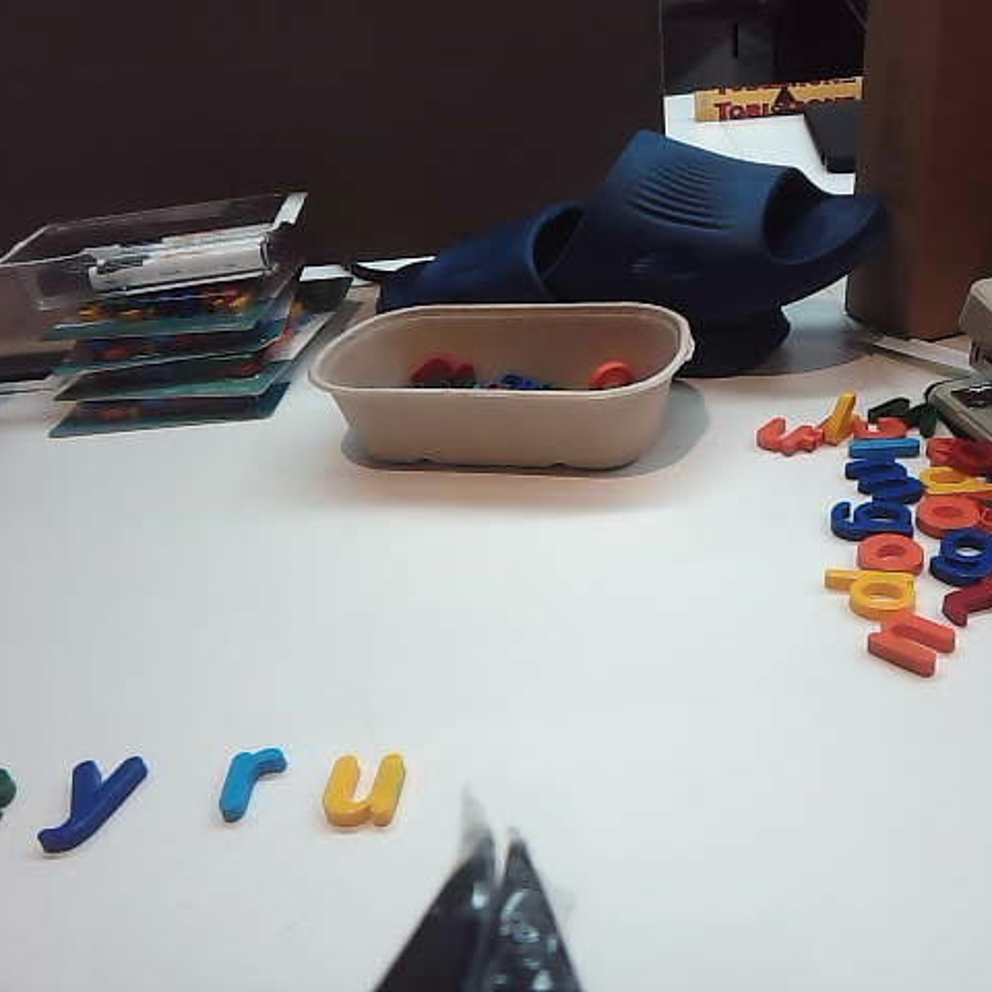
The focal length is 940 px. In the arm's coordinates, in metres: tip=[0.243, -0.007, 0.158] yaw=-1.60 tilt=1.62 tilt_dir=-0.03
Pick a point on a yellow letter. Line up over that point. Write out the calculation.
Yellow letter: pixel (366, 788)
Going straight down, the gripper lands: below the image
Gap right in the image ≈ -0.079 m
Gap up in the image ≈ 0.150 m
Image right, in the arm's axes = (cos(yaw), sin(yaw)) = (cos(-1.60), sin(-1.60)) = (-0.029, -1.000)
Image up, in the arm's axes = (-sin(yaw), cos(yaw)) = (1.000, -0.029)
Move = gap right * image right + gap up * image up = -0.079 * (-0.029, -1.000) + 0.150 * (1.000, -0.029) = (0.152, 0.075) m
Goal = tip + move = (0.243, -0.007) + (0.152, 0.075) = (0.395, 0.068) m
Distance to move = sqrt(0.152^2 + 0.075^2) = 0.169 m
Already lined up (within 0.02 m)? 0.169 >= 0.02, so no
